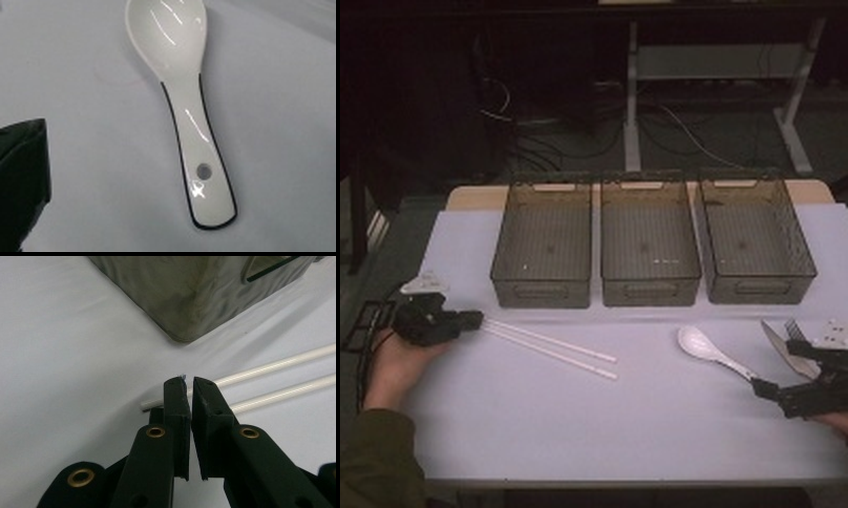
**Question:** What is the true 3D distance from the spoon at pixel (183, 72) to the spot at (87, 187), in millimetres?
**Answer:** 72 millimetres

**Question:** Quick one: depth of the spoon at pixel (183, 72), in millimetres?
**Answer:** 182 millimetres

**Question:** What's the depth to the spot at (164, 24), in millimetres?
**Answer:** 199 millimetres

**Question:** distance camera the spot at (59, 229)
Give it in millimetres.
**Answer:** 148 millimetres

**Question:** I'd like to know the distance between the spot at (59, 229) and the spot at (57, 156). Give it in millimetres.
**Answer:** 35 millimetres

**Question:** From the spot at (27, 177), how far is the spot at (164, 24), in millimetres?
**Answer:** 142 millimetres

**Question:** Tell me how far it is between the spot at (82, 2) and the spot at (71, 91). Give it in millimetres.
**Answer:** 74 millimetres

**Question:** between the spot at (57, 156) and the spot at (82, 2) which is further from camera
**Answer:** the spot at (82, 2)

